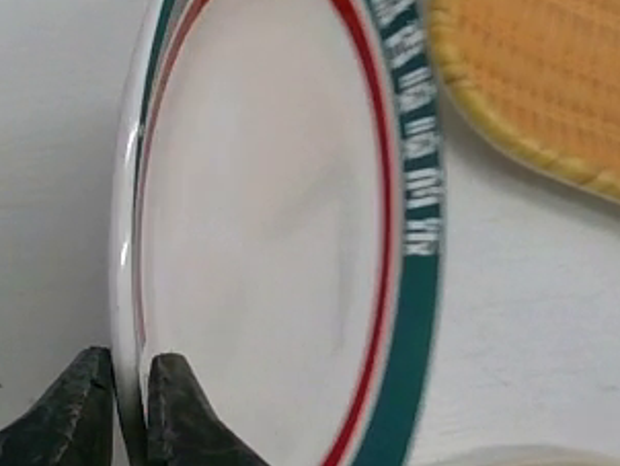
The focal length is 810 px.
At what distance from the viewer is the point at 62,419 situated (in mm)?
101

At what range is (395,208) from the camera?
0.850ft

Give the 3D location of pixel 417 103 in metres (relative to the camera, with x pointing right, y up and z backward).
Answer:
(0.032, 0.040, -0.264)

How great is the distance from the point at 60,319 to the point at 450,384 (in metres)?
0.144

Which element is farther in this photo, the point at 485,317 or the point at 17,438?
the point at 485,317

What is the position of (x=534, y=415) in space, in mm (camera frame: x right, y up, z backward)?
(81, -68, -312)

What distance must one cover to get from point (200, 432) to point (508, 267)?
0.822 feet

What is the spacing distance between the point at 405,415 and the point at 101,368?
13.3cm

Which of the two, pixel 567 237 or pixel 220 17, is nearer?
pixel 220 17

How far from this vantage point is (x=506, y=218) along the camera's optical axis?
13.45 inches

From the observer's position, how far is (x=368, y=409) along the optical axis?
0.771ft

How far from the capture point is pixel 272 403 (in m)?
0.207

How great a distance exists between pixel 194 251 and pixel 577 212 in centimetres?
21.4

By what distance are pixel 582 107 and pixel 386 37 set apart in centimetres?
13.3

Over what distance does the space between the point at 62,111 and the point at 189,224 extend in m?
0.139

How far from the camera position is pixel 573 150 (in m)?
0.338

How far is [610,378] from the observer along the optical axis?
1.076 ft

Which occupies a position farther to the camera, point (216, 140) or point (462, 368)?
point (462, 368)

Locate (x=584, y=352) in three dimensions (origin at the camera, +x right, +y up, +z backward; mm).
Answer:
(103, -46, -329)

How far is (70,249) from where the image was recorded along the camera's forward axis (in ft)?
0.919

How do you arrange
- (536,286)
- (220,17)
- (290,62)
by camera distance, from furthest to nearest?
(536,286)
(290,62)
(220,17)

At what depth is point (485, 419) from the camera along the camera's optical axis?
0.305 m

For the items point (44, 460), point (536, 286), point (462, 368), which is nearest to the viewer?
point (44, 460)
